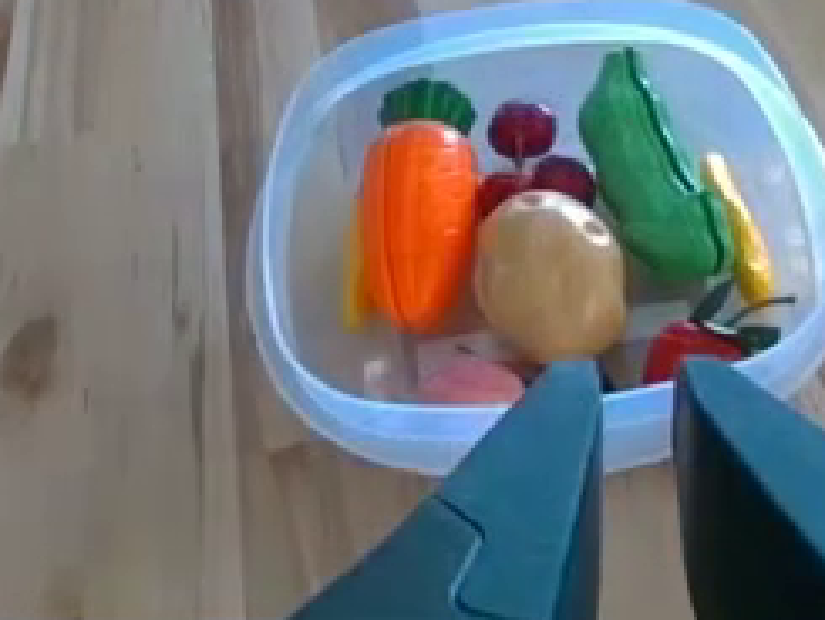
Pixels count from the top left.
<question>Across, is the orange carrot bigger than 0.08 m? Answer yes or no.</question>
<answer>no</answer>
<question>i need the depth for the green pod
Tell me briefly.</question>
<answer>0.355 m from the camera.</answer>
